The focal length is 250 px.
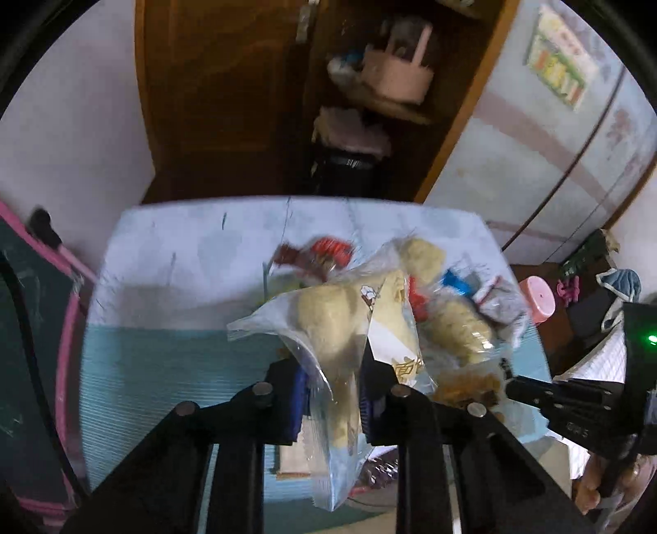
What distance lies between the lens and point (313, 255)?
28.0 cm

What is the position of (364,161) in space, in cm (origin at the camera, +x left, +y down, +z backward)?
(-15.6, -48.0, -95.6)

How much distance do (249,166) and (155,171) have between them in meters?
0.597

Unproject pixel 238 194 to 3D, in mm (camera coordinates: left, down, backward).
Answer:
(480, -455, -1265)

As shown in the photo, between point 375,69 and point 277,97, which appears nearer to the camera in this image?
point 375,69

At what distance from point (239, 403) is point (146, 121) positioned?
150.4 centimetres

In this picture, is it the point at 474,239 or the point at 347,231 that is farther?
the point at 474,239

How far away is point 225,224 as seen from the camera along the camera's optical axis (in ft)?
1.038

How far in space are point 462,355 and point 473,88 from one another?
68.8cm

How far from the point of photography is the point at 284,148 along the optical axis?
1.262m

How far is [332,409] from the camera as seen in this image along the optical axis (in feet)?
0.345

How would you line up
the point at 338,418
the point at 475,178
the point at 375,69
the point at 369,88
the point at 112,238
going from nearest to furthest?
the point at 338,418, the point at 112,238, the point at 375,69, the point at 369,88, the point at 475,178

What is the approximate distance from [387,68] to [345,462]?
0.893 metres

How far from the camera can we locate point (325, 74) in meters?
0.888

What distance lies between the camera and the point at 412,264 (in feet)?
0.984

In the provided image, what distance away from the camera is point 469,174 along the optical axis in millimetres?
760

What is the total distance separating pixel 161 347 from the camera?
21.7 centimetres

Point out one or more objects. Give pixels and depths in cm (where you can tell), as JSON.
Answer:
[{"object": "clear sandwich-bread packet", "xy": [329, 329]}, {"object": "desk", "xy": [164, 362], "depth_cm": 21.0}]
